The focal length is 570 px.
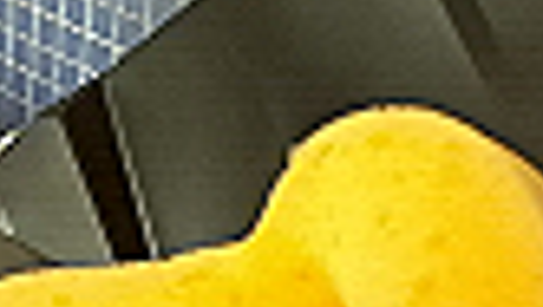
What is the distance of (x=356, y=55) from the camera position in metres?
0.302

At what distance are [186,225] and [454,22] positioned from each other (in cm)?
26.8

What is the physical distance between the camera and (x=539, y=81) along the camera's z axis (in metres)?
0.247

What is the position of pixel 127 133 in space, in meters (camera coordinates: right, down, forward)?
(-0.117, -0.017, 0.484)

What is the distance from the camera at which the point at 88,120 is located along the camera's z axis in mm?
484

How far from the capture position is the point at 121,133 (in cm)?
48.9

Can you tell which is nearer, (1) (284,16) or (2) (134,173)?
(1) (284,16)

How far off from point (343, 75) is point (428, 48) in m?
0.052

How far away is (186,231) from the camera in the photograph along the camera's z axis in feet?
1.482

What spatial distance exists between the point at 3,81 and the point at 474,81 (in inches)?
34.60

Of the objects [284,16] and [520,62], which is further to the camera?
[284,16]

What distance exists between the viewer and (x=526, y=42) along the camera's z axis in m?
0.246

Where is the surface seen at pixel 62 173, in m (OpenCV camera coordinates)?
(-0.166, 0.015, 0.480)

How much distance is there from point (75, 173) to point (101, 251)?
0.212 ft

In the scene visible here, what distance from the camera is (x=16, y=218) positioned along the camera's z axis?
0.528 metres

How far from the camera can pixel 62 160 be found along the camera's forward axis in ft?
1.559

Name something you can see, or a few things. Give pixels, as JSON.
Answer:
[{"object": "sponge", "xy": [291, 290]}]
